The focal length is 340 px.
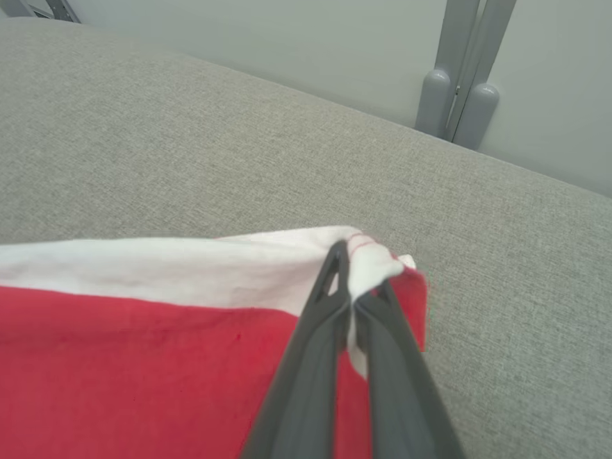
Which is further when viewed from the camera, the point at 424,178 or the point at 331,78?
the point at 331,78

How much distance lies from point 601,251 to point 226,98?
279 mm

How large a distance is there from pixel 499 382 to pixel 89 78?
1.228ft

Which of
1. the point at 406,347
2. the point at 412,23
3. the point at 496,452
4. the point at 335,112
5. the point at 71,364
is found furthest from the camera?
the point at 412,23

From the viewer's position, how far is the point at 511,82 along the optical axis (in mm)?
416

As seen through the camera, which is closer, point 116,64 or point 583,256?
point 583,256

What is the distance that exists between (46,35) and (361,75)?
40.2 cm

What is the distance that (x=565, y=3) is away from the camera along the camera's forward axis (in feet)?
1.051

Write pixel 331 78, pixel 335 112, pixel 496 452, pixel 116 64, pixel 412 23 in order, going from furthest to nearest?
pixel 331 78, pixel 412 23, pixel 116 64, pixel 335 112, pixel 496 452

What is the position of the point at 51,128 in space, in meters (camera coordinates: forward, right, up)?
(0.268, -0.190, 0.076)

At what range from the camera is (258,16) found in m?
0.568

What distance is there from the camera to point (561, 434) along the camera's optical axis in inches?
5.33

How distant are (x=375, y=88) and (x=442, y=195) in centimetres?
39.6

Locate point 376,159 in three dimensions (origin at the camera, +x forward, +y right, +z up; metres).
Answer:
(0.231, 0.048, 0.048)

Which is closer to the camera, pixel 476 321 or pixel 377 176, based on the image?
pixel 476 321

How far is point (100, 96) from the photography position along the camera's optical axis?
28.6 cm

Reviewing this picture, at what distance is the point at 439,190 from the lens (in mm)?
212

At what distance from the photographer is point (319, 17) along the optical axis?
50.3 centimetres

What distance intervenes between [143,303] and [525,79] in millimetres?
482

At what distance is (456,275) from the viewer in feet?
0.583

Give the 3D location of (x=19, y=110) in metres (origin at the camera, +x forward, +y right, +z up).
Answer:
(0.286, -0.230, 0.096)

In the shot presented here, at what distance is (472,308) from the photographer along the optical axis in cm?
16.7

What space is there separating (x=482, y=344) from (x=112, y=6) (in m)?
0.988
